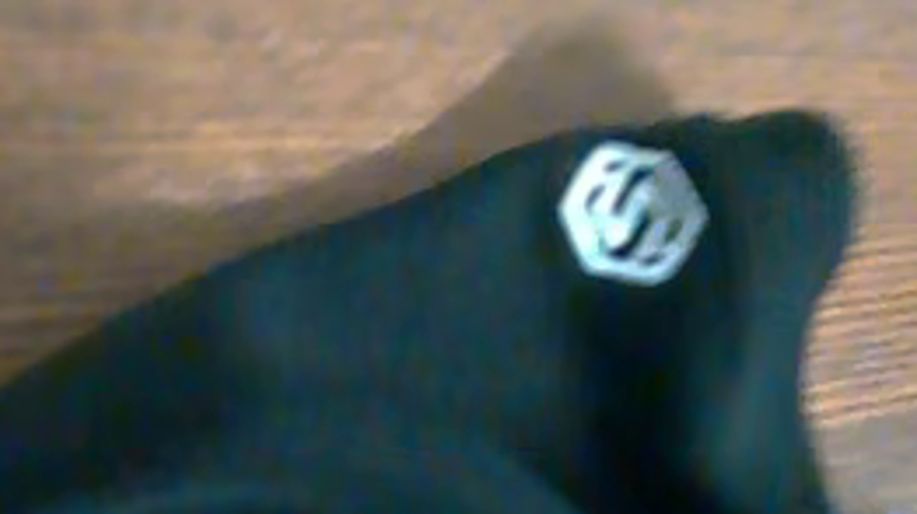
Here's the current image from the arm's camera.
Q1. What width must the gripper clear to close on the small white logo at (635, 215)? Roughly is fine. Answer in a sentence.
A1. The estimated width of the small white logo at (635, 215) is 2 cm.

